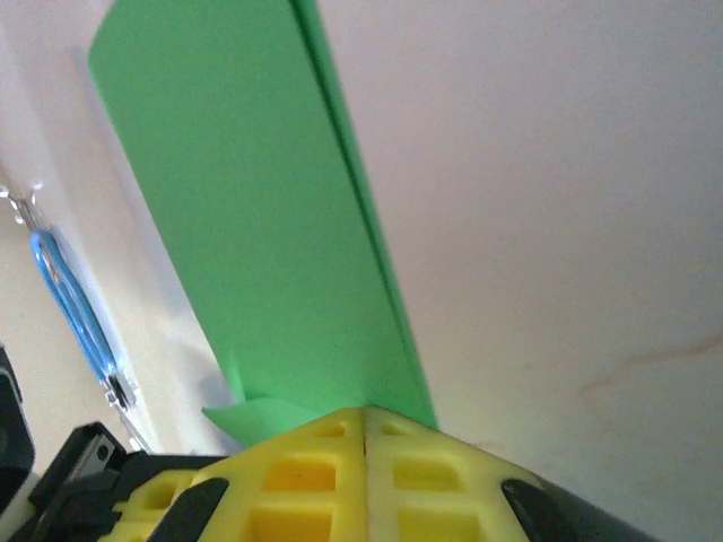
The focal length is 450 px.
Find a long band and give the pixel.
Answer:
[249,203]

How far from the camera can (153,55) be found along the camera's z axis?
10.5cm

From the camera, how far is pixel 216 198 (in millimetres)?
108

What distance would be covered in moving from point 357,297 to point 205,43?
0.06 meters

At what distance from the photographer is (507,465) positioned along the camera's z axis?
0.07 m

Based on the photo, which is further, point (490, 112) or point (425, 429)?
point (425, 429)

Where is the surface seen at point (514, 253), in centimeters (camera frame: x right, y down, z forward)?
(1.9, -0.2, 5.3)

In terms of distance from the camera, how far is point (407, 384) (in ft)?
0.26

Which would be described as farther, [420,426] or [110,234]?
[110,234]

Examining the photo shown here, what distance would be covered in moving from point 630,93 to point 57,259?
19.79 inches

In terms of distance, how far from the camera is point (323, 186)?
75 mm

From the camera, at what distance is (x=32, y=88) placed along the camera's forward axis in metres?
0.23

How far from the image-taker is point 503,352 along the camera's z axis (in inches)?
2.36

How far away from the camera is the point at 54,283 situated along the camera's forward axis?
50.2 centimetres

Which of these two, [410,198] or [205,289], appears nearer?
[410,198]

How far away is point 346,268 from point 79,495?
0.14 metres

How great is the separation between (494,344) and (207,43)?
0.08 m

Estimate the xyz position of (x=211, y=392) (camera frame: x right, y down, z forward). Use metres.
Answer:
(-0.064, 0.052, 0.191)
